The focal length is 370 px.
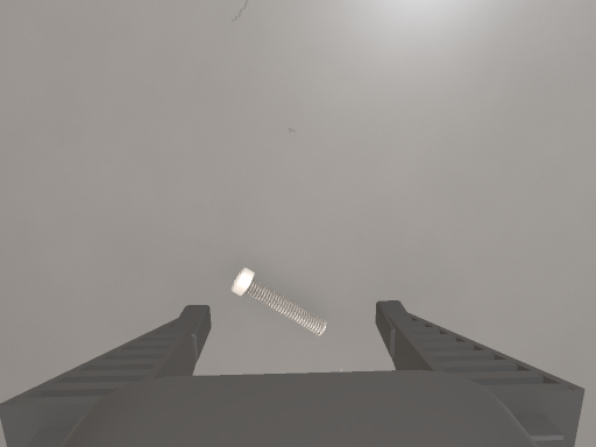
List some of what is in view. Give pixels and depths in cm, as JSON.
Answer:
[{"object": "bolt", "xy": [277, 302], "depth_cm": 12.8}]

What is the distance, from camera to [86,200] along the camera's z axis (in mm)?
126

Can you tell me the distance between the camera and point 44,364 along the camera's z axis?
5.44 inches

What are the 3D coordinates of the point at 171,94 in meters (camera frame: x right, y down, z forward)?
(-0.041, -0.041, 0.120)

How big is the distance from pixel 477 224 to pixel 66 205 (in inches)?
5.61

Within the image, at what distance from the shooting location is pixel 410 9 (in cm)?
11.6

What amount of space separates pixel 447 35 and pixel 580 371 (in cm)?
13.6

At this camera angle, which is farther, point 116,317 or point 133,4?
point 116,317

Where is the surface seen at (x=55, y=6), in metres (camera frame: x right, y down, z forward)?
(-0.074, -0.066, 0.113)

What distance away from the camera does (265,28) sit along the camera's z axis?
0.381 ft

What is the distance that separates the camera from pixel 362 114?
0.122 meters

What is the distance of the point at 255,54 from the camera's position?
0.118m

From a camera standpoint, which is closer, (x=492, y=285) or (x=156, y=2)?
(x=156, y=2)

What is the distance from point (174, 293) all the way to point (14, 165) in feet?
0.221

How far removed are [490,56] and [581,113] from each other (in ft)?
0.122

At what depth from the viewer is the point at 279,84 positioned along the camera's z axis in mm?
120

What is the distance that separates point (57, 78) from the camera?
0.386 feet
